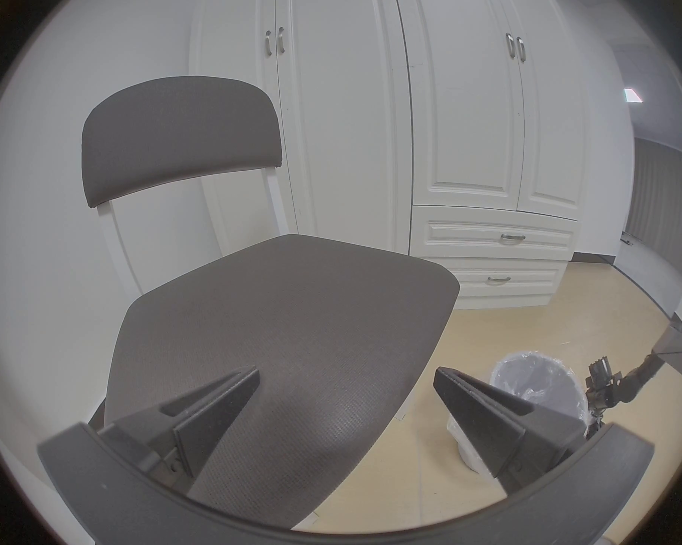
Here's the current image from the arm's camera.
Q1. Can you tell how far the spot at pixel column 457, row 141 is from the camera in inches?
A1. 18.3 in.

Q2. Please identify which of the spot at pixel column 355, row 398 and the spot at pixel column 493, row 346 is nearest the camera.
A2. The spot at pixel column 355, row 398.

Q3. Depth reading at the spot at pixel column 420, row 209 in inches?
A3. 23.0 in.

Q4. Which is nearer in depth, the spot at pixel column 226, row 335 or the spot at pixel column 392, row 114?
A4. The spot at pixel column 226, row 335.

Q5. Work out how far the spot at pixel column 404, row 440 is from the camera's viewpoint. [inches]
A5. 14.4 in.

